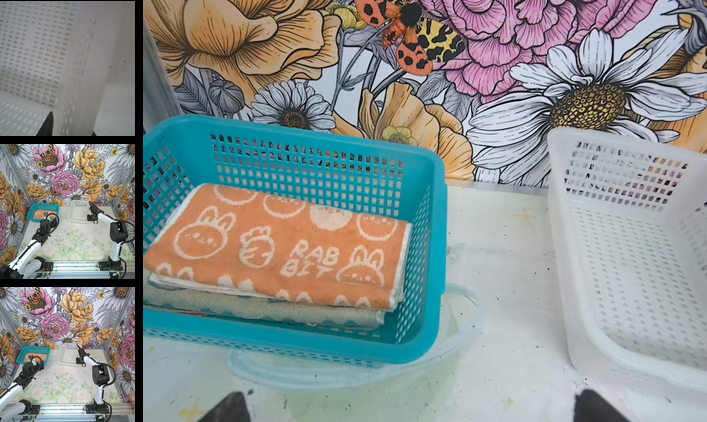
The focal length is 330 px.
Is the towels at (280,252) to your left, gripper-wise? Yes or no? yes
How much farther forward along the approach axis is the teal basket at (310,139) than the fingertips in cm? The forward distance from the fingertips along the gripper's pointing direction to the teal basket at (310,139) is 35.8cm.
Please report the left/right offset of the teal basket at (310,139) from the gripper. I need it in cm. The left-right offset of the teal basket at (310,139) with respect to the end effector is 12.5cm left.
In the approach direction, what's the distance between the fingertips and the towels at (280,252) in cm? Along the tool axis, the towels at (280,252) sit beyond the tool tip by 25.2cm.
